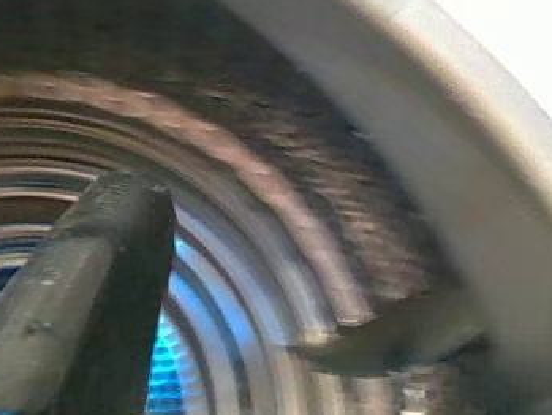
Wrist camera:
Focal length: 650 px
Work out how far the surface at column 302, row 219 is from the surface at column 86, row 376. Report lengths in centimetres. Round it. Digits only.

48

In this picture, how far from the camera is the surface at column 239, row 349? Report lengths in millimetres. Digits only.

622

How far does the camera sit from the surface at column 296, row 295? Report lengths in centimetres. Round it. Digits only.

59

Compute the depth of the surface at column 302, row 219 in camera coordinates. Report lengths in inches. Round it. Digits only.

21

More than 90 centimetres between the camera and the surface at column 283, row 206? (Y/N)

N

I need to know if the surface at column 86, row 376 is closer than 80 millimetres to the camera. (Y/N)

Y

